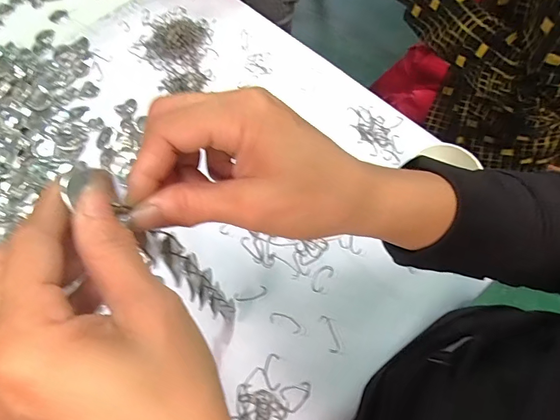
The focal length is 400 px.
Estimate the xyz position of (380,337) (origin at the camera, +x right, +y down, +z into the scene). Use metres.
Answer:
(0.119, 0.151, 0.471)

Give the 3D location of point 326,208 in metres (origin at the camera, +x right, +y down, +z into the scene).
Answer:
(0.020, -0.001, 0.176)

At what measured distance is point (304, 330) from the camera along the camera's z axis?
1.591ft

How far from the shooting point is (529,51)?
461mm

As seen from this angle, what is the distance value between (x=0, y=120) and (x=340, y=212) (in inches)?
24.10

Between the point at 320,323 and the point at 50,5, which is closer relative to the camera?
the point at 320,323

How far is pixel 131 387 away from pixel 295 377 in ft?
1.227

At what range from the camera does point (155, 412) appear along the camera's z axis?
12.0cm

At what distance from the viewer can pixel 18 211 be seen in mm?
537

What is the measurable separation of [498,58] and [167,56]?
51.2cm

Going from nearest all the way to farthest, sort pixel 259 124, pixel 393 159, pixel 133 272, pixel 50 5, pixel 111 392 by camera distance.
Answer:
pixel 111 392 → pixel 133 272 → pixel 259 124 → pixel 393 159 → pixel 50 5

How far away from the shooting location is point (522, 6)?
494 millimetres

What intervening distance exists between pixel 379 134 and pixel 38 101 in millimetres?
557

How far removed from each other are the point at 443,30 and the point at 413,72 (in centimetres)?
28.4

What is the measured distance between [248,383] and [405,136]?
0.415 meters

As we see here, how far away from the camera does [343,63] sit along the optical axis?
6.120 feet

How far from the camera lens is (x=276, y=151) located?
0.167 m

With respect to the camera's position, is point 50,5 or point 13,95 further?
point 50,5

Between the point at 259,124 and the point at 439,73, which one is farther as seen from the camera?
the point at 439,73

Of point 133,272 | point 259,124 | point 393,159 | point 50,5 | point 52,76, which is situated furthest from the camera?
point 50,5

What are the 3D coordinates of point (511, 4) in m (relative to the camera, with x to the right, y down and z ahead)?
(0.300, -0.267, 0.516)

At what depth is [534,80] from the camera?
1.523ft

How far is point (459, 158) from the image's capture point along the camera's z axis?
1.670ft
